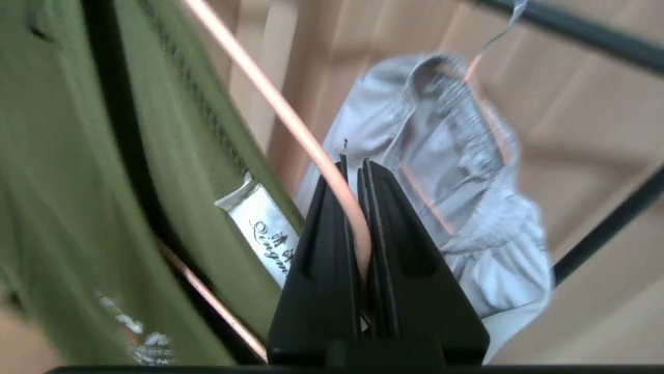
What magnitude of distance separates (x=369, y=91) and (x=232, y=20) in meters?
0.32

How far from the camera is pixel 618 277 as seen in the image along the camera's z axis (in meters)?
0.59

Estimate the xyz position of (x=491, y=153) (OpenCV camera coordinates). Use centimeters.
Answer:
(15.9, -3.5, 33.4)

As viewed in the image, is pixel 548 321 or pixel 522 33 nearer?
pixel 522 33

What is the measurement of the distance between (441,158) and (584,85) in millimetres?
248

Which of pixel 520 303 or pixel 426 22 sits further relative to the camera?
pixel 426 22

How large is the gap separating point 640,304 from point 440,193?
1.670ft

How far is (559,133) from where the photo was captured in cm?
50.7

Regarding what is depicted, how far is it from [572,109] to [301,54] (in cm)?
42.7

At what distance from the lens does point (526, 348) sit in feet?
2.44

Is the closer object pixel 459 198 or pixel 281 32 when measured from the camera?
pixel 459 198

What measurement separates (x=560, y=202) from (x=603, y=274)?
181 millimetres

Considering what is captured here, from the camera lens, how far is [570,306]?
65.2 cm

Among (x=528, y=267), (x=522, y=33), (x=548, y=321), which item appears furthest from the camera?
(x=548, y=321)

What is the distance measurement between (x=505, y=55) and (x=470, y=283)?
340 mm

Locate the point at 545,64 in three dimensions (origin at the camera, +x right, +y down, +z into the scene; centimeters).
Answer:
(30.3, -17.5, 47.5)

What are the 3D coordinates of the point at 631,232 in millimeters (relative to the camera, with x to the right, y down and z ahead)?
(487, 71, 544)

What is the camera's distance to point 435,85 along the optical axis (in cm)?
39.5

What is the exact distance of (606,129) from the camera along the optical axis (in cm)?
47.2

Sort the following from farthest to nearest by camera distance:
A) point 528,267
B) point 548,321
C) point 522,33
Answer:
1. point 548,321
2. point 522,33
3. point 528,267

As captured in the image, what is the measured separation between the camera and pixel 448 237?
36.5cm

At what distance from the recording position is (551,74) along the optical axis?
1.573 feet

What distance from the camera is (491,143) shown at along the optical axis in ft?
1.10
